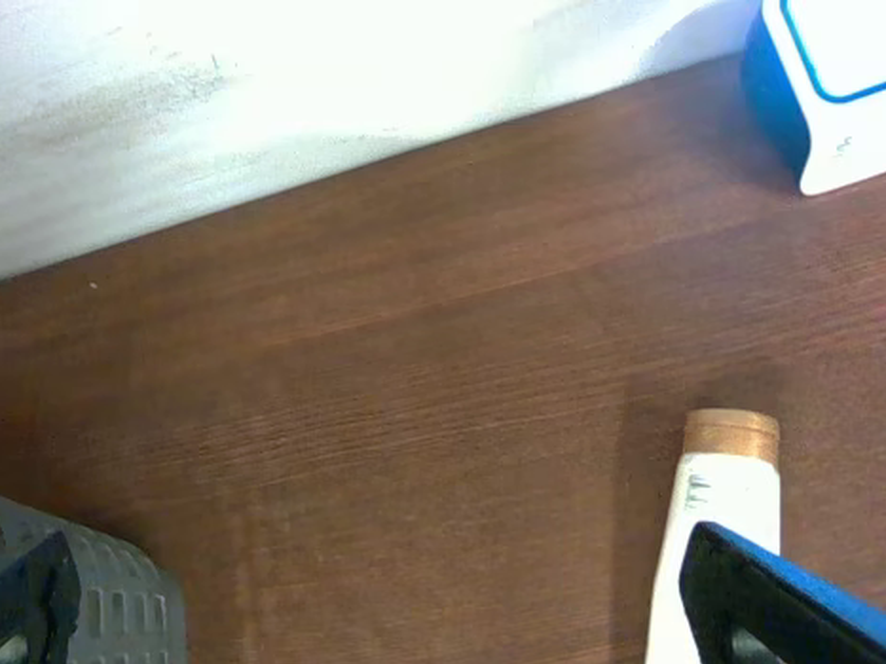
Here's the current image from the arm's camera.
Does the white tube lie closer than 20 cm to the tips of the claw?
1) No
2) Yes
1
